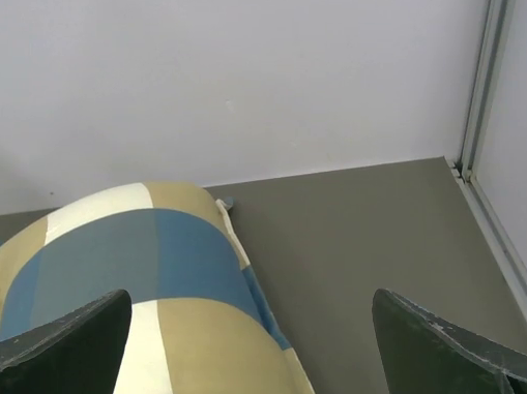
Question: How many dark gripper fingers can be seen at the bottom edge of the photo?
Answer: There are two dark gripper fingers.

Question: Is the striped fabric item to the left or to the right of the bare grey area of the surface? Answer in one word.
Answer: Left

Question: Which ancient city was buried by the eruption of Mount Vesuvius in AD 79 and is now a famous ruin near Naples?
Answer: Pompeii

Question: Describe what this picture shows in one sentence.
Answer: A padded fabric item with wide blue, cream and tan stripes lies on a flat grey surface in front of a plain white wall, with the dark fingers of a gripper at the bottom of the view.

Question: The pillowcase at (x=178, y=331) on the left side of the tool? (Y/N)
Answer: Y.

